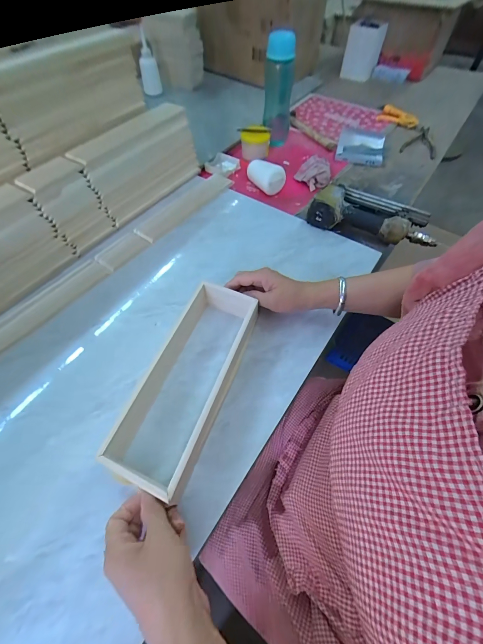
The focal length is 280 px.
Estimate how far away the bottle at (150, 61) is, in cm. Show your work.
Edge pixels: (140, 24), (156, 96)
Physical size ≈ 24.1 cm
Size in the image = √((156 − 140)² + (96 − 24)²) = 74 px
Distance = focal length × physical size ÷ size in the image = 280 × 24.1 ÷ 74 = 91.2 cm
